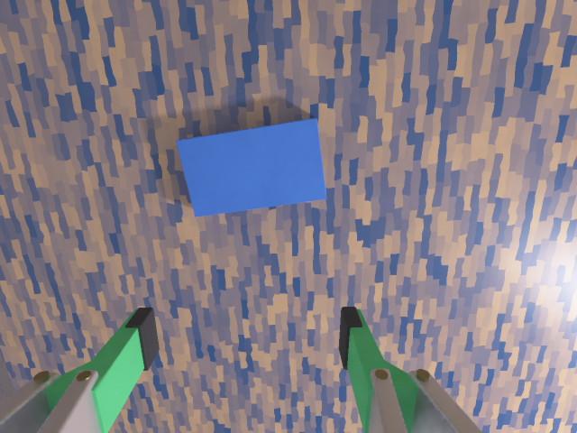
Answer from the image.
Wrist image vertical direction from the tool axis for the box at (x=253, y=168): up
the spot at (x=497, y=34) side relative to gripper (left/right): right
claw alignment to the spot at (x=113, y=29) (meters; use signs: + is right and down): (-0.20, -0.20)
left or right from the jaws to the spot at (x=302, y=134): right
